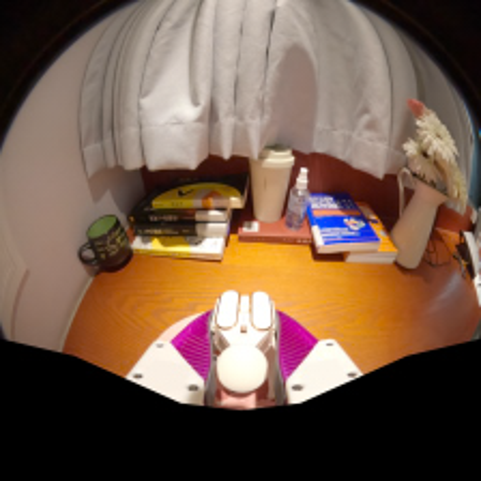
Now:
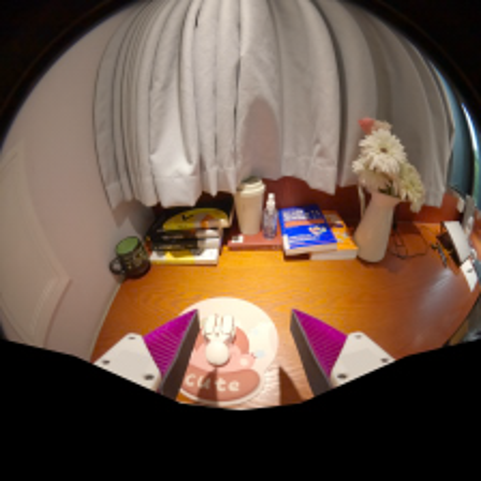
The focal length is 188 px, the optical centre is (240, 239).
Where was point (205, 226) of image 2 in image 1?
[208, 205]
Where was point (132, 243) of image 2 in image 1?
[108, 224]
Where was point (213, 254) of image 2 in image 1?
[217, 245]
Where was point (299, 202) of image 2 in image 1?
[328, 189]
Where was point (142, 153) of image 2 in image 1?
[130, 96]
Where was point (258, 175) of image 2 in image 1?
[285, 143]
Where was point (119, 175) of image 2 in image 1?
[102, 134]
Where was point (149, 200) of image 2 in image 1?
[131, 160]
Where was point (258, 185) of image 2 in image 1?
[287, 155]
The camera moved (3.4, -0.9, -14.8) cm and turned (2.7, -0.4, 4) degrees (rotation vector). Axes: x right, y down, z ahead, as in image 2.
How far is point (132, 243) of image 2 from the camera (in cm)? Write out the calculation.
In image 1: (108, 224)
Lens distortion: too large to triangulate
Estimated depth ≈ 46.4 cm
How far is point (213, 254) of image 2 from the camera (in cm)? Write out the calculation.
In image 1: (217, 245)
Lens distortion: small
With the camera's turn undone = (217, 245) rotated by (-2.7, 0.4, -4) degrees = (219, 255)
Disparity in x = 219 - 213 = 6 px, too small to triangulate
Estimated depth ≈ 51.3 cm
